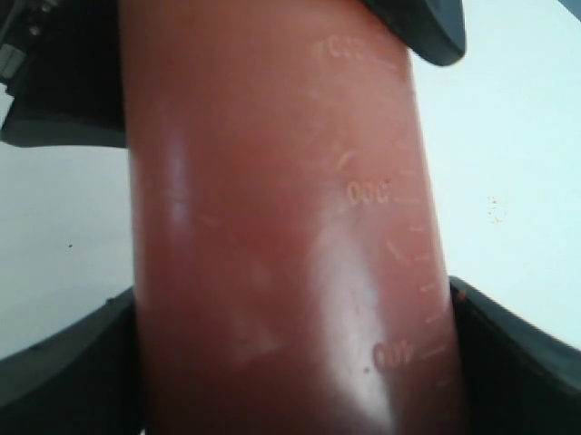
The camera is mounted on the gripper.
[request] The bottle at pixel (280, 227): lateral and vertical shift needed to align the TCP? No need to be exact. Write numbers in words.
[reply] left by zero centimetres, up by four centimetres
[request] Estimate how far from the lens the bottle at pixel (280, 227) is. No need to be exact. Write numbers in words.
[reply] eight centimetres
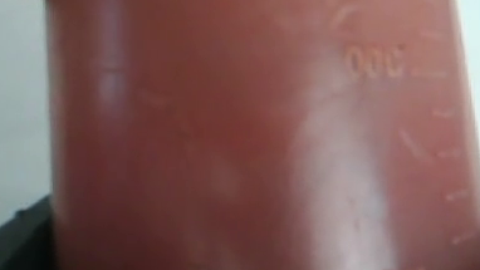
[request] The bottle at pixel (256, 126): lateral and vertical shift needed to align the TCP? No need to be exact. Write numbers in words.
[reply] left by zero centimetres, up by four centimetres
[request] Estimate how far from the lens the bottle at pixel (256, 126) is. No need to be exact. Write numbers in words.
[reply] seven centimetres
